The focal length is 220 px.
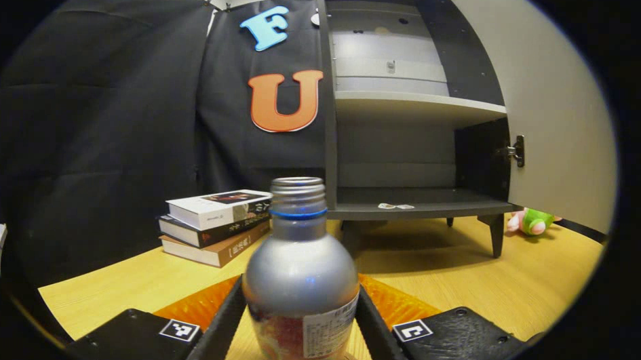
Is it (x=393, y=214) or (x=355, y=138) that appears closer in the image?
(x=393, y=214)

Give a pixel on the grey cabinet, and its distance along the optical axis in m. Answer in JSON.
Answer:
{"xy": [414, 106], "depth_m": 0.325}

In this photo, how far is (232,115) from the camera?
797 mm

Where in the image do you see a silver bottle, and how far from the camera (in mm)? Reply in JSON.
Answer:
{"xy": [300, 275], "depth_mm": 92}

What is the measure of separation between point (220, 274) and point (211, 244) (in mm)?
79

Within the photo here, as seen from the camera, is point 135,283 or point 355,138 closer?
point 135,283

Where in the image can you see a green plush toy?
(532, 221)

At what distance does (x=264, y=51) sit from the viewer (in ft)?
2.589

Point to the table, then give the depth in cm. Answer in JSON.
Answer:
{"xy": [142, 282], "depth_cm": 24.0}

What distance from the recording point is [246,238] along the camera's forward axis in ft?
1.512

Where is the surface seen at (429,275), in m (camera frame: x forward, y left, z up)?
(0.326, -0.204, -0.196)

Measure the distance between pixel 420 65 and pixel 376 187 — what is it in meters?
0.464

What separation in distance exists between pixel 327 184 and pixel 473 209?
0.253 m

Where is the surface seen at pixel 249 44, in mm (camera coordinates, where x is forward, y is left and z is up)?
(795, 315, 731)

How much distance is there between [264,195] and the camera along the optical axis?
20.79 inches

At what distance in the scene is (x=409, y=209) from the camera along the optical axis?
1.080 feet

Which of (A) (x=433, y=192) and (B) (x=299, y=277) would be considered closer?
(B) (x=299, y=277)

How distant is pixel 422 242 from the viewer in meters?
0.474

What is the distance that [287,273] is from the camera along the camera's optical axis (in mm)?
93

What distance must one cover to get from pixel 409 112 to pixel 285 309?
0.409 meters

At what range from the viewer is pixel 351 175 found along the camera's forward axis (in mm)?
575
